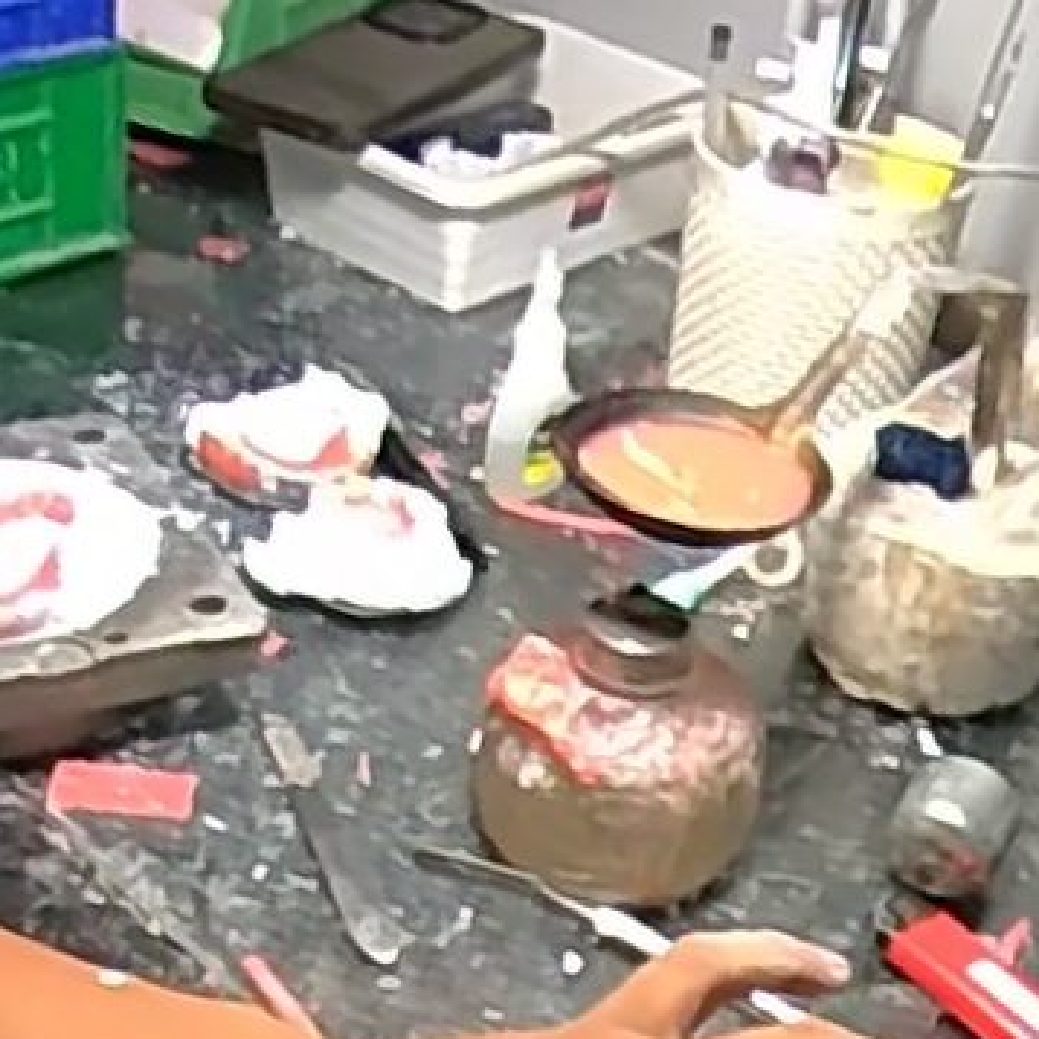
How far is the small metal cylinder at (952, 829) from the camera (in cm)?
53.1
